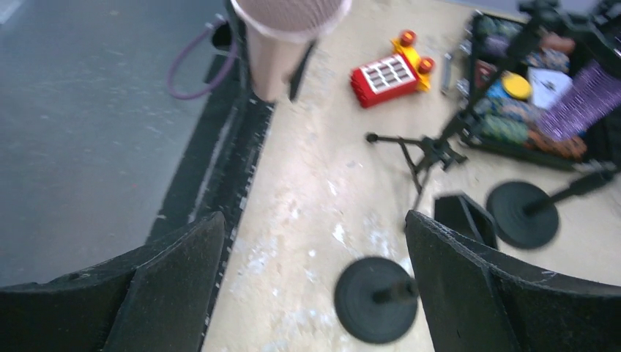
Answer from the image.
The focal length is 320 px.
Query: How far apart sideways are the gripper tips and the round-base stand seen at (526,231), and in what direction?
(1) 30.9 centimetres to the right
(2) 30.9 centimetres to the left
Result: 1
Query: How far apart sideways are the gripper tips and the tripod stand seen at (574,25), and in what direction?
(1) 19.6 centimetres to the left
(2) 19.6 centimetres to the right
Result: 2
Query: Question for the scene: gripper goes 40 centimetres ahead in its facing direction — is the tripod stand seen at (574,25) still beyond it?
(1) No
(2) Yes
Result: 1
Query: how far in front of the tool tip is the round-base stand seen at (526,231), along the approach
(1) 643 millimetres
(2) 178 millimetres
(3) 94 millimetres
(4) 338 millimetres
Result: 2
